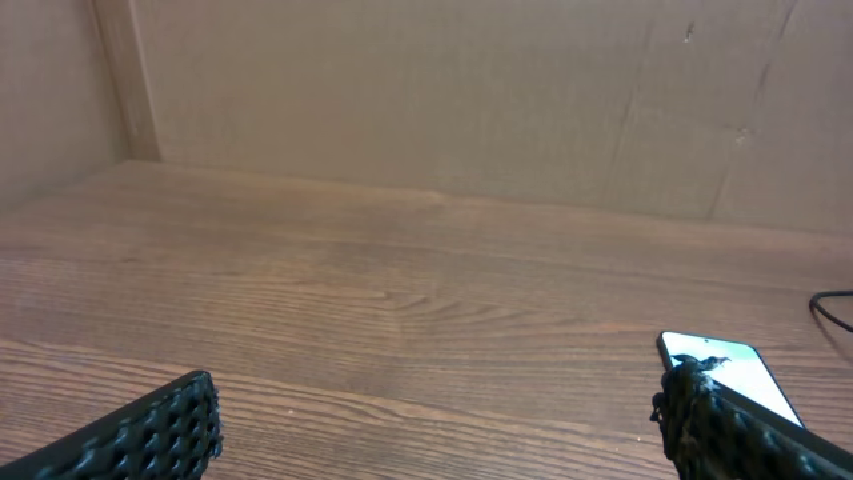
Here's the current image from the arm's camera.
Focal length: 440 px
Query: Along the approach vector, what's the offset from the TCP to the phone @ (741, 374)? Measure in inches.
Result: Approx. 7.1 inches.
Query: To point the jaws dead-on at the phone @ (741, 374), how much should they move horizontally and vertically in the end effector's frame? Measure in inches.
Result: Right 9.5 inches, down 6.5 inches.
